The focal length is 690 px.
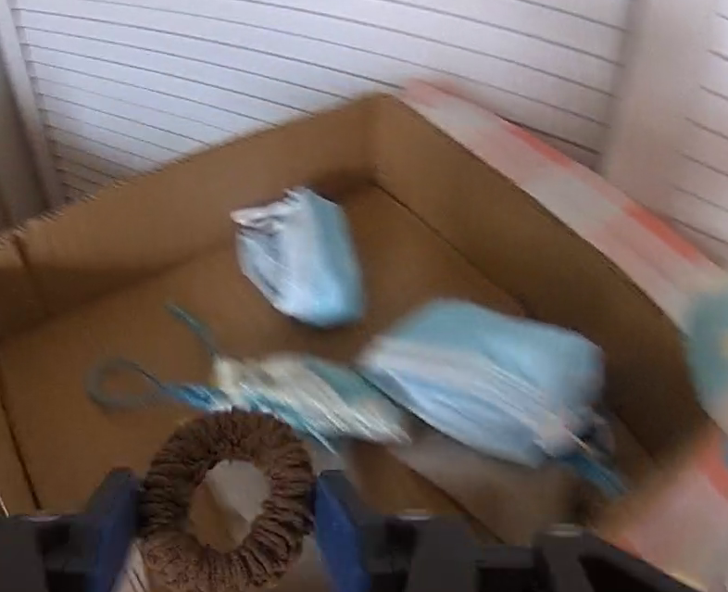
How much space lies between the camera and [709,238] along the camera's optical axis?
446mm

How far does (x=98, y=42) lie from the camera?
694 millimetres

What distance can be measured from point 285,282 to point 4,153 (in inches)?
29.84

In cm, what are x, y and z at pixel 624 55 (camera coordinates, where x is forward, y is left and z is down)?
(43.3, -18.5, -16.3)

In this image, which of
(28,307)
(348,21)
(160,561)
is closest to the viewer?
(160,561)

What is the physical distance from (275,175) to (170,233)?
0.212 ft

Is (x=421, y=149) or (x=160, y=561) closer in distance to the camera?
(x=160, y=561)

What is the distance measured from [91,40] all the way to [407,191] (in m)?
0.50

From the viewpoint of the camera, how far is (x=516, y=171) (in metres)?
0.45

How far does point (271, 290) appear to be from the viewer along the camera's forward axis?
314 mm

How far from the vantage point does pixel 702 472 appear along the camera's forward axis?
0.30 m

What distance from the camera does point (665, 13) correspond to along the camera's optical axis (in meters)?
0.37

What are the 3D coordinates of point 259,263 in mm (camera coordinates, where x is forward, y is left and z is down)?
(330, 50, -16)

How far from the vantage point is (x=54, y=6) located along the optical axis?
0.69 meters

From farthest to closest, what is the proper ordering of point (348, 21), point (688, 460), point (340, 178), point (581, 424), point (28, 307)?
point (348, 21) > point (340, 178) > point (28, 307) > point (581, 424) > point (688, 460)

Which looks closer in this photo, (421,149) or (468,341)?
(468,341)

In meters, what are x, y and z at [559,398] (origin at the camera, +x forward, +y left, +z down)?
(0.247, -0.073, 0.037)

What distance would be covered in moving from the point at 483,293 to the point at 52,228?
0.709ft

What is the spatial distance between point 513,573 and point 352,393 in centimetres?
18.0

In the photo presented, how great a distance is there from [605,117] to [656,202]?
7.1cm

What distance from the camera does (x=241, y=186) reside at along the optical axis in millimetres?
356

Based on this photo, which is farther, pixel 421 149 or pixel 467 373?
pixel 421 149

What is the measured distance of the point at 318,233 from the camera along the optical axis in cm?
32.2
